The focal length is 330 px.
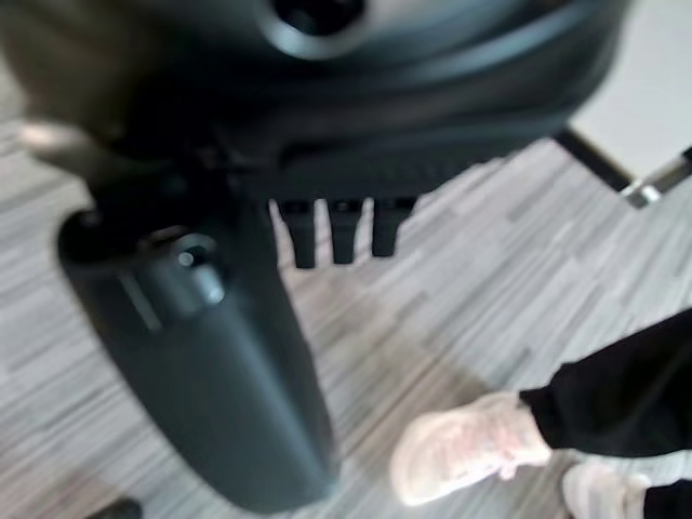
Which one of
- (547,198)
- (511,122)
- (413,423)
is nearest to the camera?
(511,122)

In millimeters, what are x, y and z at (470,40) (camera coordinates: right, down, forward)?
(18, -32, 46)

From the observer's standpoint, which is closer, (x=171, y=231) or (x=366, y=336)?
(x=171, y=231)

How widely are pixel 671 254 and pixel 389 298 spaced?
1031mm

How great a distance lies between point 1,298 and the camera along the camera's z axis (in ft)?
1.433

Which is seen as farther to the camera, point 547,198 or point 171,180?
point 547,198

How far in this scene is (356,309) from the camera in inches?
24.39

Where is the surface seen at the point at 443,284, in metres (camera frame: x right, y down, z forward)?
(0.214, 0.031, 0.710)

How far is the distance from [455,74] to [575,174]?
1.285 metres

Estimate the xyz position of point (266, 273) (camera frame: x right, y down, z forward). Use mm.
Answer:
(-19, 1, 76)

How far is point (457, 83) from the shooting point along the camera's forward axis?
50mm

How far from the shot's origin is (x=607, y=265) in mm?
909

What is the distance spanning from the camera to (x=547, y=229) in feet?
2.945

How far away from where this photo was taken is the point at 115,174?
59 millimetres

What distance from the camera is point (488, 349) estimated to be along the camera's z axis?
674 mm

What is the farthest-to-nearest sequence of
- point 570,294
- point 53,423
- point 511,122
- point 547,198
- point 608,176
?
1. point 608,176
2. point 547,198
3. point 570,294
4. point 53,423
5. point 511,122

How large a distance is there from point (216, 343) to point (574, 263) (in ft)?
3.360

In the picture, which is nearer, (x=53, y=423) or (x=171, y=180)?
(x=171, y=180)

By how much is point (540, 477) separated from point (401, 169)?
0.746 m

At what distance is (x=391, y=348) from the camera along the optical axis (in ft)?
2.005

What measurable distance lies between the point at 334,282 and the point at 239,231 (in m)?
0.560

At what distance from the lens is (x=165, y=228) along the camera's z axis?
62mm

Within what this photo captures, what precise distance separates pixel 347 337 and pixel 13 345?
0.468m
